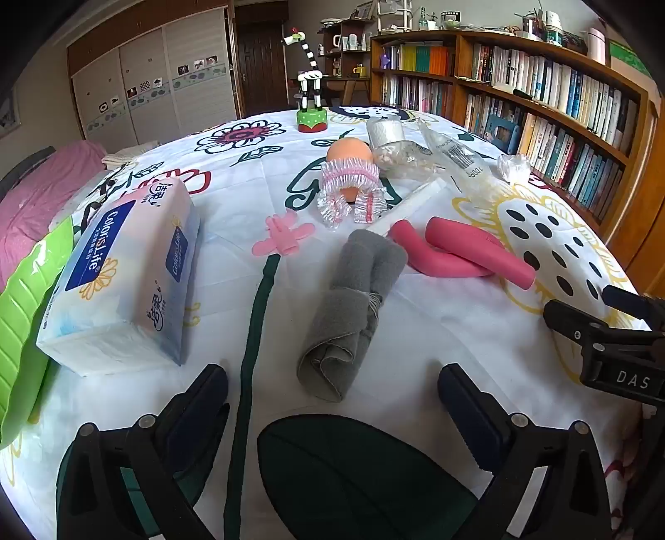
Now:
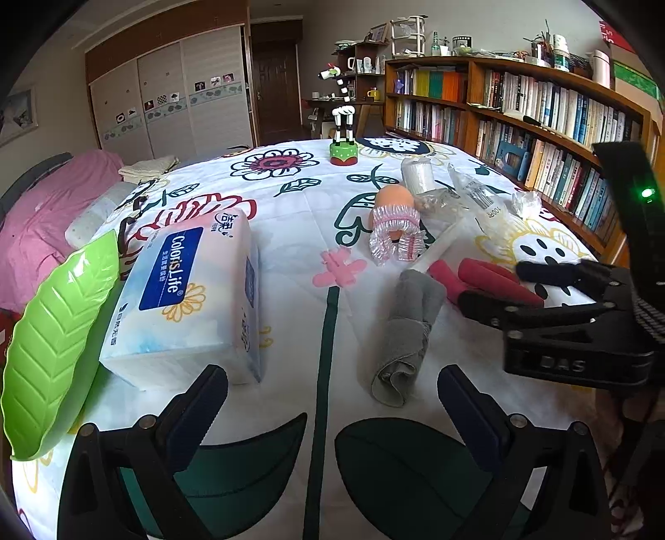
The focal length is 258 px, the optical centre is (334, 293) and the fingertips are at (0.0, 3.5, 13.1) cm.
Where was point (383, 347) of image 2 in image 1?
[313, 324]
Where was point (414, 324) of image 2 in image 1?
[357, 295]
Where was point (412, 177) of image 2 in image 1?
[377, 135]
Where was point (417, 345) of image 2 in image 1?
[359, 322]
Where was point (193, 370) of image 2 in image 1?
[109, 352]
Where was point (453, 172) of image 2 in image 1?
[427, 130]
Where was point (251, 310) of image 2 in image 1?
[174, 284]
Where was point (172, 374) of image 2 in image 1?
[97, 358]
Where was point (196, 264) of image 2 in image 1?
[118, 238]
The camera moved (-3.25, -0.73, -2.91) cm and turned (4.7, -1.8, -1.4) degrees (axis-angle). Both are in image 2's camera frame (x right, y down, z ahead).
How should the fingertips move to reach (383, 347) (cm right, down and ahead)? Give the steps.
Same point in image 1: (313, 324)
Lens distortion: small
Without the rotation = (313, 324) rotated by (-4.7, 1.8, 1.4) degrees = (320, 345)
Parallax in x = 320 - 383 = -63 px
Pixels from centre = 320 - 334 = -14 px
Depth = (focal length * move right - pixels from centre * move ahead) / parallax = (258 * (-3.25) - (-14) * (-2.91)) / (-63) = (-838.5 - 40.74) / (-63) = -879.24 / (-63) = 14.0 cm
Right of the camera ~ 2.8 cm
Down from the camera ~ 3.0 cm
From the fingertips = (right, down, depth) - fingertips = (2.8, 3.0, 14.0) - (0.0, 3.5, 13.1) = (2.8, -0.5, 0.9) cm
Between the fingers? maybe
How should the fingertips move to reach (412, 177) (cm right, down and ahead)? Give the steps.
Same point in image 1: (377, 135)
Lens distortion: too large to triangulate
Depth by eye ~ 25.9 cm
Right of the camera ~ 8.8 cm
Down from the camera ~ -13.1 cm
From the fingertips = (right, down, depth) - fingertips = (8.8, -13.1, 25.9) - (0.0, 3.5, 13.1) = (8.8, -16.6, 12.8) cm
Between the fingers? no
